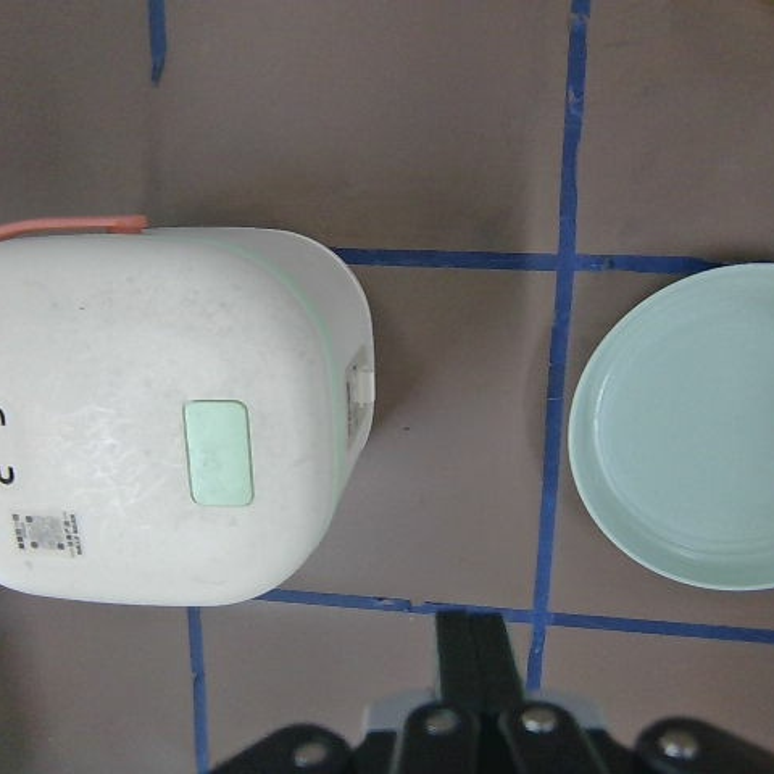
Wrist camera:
the depth move for the pale green button to reach the green plate at (749, 423), relative to the camera, is farther
Carrying the green plate at (749, 423) to the pale green button means a horizontal move to the left in the frame.
